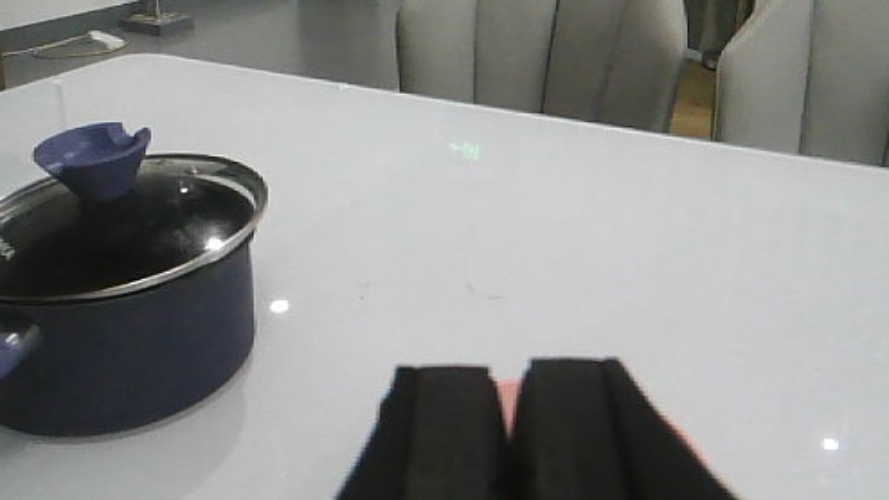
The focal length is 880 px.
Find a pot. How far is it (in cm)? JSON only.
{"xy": [94, 288], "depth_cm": 44.0}
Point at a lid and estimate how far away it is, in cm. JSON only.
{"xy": [47, 243], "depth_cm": 46.8}
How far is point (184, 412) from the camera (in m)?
0.494
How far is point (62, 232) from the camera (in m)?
0.475
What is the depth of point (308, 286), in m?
0.624
